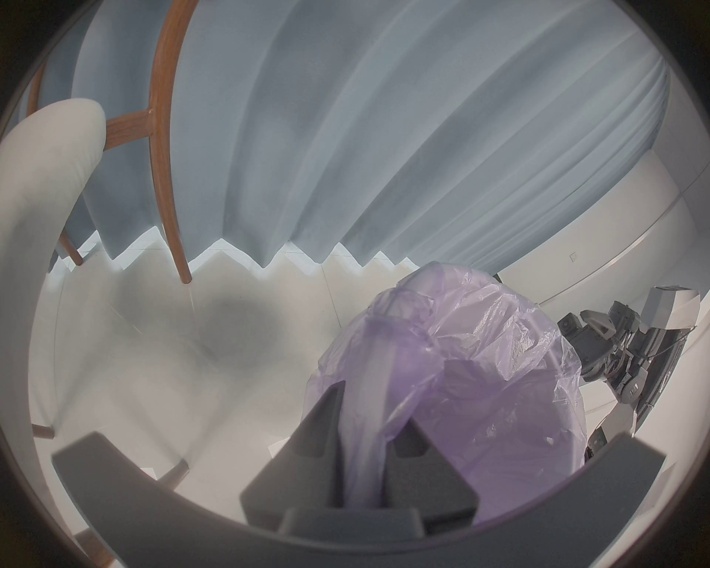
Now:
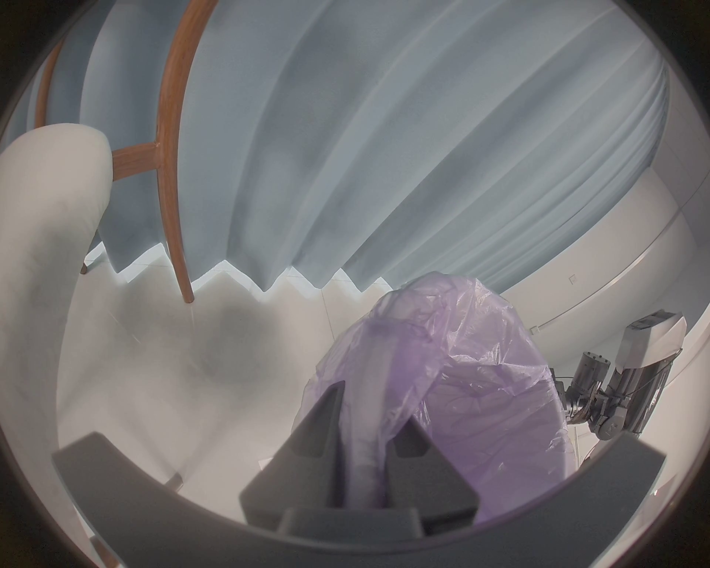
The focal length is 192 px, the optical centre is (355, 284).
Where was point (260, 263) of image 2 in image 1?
[257, 238]
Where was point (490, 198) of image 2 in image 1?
[491, 167]
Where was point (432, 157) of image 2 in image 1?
[432, 120]
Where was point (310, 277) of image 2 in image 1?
[310, 252]
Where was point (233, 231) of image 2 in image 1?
[228, 208]
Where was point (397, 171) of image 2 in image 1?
[396, 136]
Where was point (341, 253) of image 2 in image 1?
[339, 226]
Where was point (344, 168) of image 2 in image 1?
[341, 134]
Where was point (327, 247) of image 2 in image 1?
[326, 219]
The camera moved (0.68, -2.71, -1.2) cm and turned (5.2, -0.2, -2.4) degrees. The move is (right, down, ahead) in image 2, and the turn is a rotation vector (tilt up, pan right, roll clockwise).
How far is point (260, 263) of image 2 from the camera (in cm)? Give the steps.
Match in image 1: (257, 238)
Lens distortion: too large to triangulate
Estimated depth ~ 43.9 cm
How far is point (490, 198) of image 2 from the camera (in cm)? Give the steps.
Match in image 1: (491, 167)
Lens distortion: too large to triangulate
Estimated depth ~ 50.4 cm
